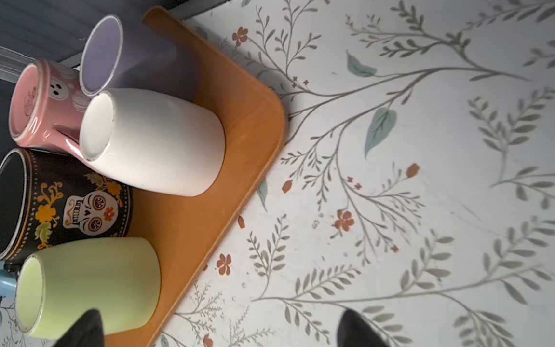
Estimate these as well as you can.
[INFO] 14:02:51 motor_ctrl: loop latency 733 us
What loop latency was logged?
733 us
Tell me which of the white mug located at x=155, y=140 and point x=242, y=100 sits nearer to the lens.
the white mug located at x=155, y=140
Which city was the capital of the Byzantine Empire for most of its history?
Constantinople
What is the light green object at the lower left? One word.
Mug
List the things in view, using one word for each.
Mugs, tray, tablecloth
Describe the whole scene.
Several mugs lie on an orange-brown tray at the left, in colours including lilac, pink, white, black and pale green. The tray rests on a white surface patterned with leafy branches and small flowers. Dark, blurry shapes show at the bottom edge of the view.
